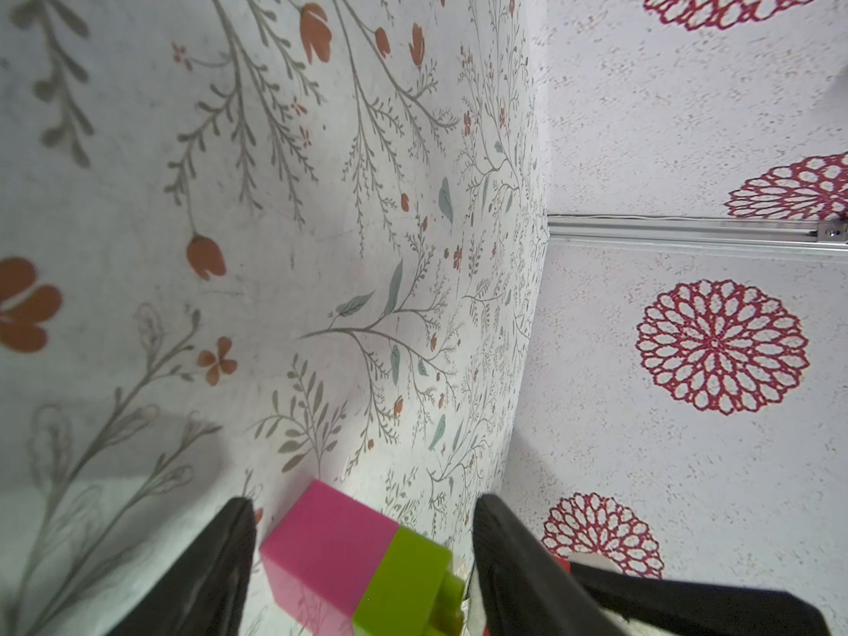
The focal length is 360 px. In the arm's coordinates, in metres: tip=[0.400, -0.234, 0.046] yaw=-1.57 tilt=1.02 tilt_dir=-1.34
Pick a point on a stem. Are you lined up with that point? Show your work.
Stem: at (404, 583)
Where the gripper would land if lowered straight down: (265, 459)
Error right in the picture ~ 0.007 m
Error up in the picture ~ -0.025 m
Picture right, in the arm's axes = (cos(yaw), sin(yaw)) = (cos(-1.57), sin(-1.57)) = (0.001, -1.000)
Picture up, in the arm's axes = (-sin(yaw), cos(yaw)) = (1.000, 0.001)
Move = error right * picture right + error up * picture up = 0.007 * (0.001, -1.000) + (-0.025) * (1.000, 0.001) = (-0.025, -0.007) m
Target = tip + move = (0.400, -0.234) + (-0.025, -0.007) = (0.375, -0.241) m
Length of the move = sqrt((-0.025)**2 + (-0.007)**2) = 0.026 m
Lined up (within 0.02 m)? 0.026 >= 0.02, so no
